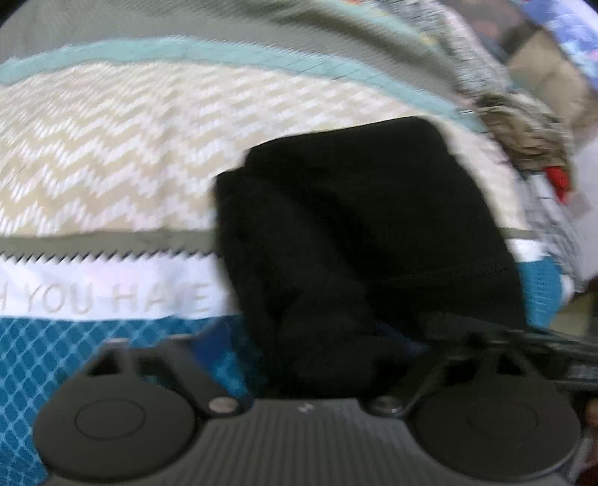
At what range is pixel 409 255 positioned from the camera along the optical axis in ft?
0.503

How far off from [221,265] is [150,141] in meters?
0.133

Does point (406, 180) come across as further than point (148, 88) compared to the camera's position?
No

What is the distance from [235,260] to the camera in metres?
0.164

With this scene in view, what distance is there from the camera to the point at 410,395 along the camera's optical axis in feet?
0.215

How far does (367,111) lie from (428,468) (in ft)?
1.316

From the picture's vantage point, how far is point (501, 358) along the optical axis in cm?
7.7

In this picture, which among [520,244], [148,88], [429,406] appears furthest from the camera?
[520,244]

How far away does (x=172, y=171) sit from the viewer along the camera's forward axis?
0.640ft

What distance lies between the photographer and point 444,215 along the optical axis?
6.17 inches

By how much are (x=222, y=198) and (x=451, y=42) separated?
1.026m

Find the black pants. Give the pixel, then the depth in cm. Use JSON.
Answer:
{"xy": [358, 239], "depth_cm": 15.8}

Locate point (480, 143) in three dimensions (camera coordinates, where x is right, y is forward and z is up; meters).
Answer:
(0.366, 0.469, 0.247)

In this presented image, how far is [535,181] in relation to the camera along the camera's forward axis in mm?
441

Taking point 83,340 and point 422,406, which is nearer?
point 422,406

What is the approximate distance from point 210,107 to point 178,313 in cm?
21.1

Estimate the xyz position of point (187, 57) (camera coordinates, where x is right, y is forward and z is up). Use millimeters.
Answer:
(-158, 280, 272)

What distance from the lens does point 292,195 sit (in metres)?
0.169
